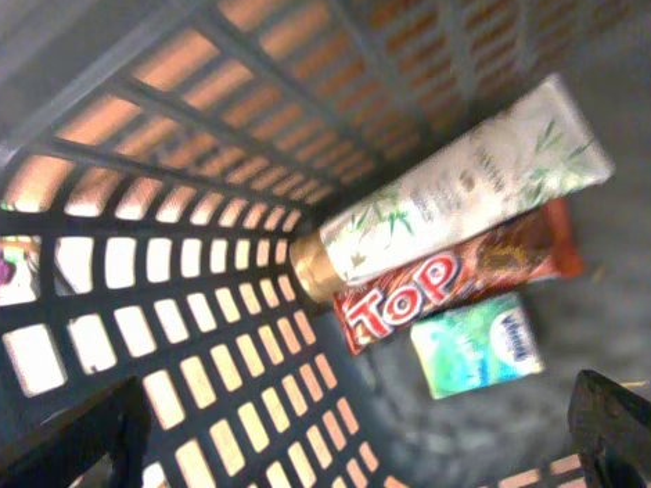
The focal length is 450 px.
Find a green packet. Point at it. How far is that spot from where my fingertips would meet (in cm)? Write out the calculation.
Where the fingertips would meet: at (359, 398), depth ≈ 9.5 cm
Green packet: at (474, 341), depth ≈ 29.1 cm
Forward = object depth − fingertip depth = 29.1 − 9.5 = 19.6 cm
Right of the fingertips ≈ 7.3 cm
Down from the fingertips ≈ 3.2 cm
Straight-line distance = √(forward² + right² + down²) = √(19.6² + 7.3² + 3.2²) = 21.2 cm
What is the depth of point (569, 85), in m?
0.292
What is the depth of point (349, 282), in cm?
31.8
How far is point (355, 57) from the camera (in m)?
0.187
